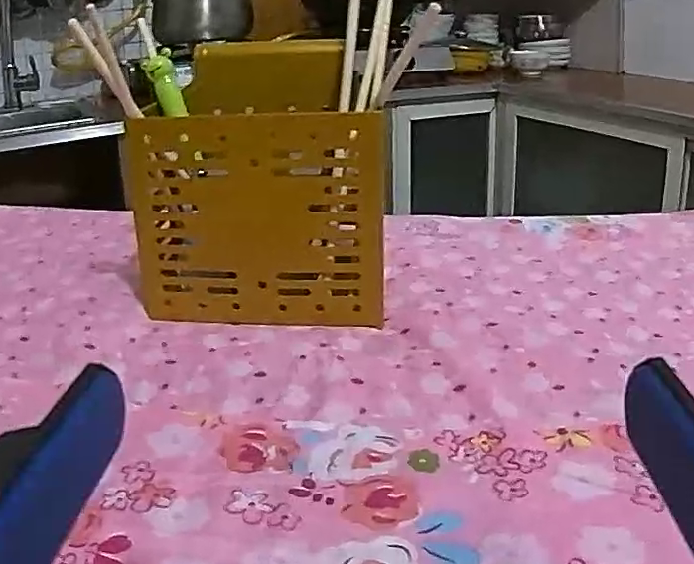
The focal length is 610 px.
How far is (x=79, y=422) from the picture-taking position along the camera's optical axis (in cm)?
9.6

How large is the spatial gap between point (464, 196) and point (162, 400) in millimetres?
1309

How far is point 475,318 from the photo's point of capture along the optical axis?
1.213ft

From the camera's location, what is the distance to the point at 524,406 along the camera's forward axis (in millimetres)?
289

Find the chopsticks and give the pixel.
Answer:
[350, 44]

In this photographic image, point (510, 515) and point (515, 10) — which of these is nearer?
point (510, 515)

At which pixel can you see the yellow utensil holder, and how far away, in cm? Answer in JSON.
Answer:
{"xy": [261, 219], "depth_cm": 35.2}

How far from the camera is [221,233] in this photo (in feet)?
1.173

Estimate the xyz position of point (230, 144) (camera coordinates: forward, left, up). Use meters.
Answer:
(0.334, 0.066, 0.076)

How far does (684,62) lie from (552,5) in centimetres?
52.6

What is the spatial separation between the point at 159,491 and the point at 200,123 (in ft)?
0.652

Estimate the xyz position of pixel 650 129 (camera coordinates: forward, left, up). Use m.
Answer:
(1.067, -0.596, 0.283)

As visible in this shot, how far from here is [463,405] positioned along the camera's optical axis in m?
0.295

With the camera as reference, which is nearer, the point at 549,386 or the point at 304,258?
the point at 549,386

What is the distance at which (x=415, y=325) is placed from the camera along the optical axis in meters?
0.367

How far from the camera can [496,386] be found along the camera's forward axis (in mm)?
305

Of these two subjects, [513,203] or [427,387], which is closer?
[427,387]

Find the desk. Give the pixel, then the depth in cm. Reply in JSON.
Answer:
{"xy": [569, 329], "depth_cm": 35.4}

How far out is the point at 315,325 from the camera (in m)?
0.378

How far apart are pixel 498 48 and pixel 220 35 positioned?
0.866m
